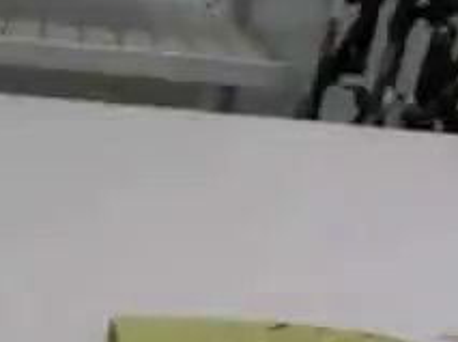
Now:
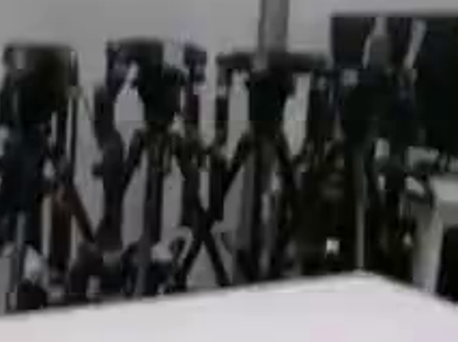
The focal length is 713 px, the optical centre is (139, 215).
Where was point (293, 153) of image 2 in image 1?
out of view
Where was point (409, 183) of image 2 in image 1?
out of view
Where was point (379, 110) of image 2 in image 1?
out of view
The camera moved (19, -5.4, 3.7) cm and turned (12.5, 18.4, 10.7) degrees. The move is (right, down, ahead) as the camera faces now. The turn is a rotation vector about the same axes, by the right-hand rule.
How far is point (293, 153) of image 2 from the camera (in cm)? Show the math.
Same point in image 1: out of view, so can't triangulate
Depth by eye ≈ 161.7 cm
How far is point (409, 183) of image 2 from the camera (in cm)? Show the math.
Same point in image 1: out of view, so can't triangulate
Depth by eye ≈ 152.9 cm
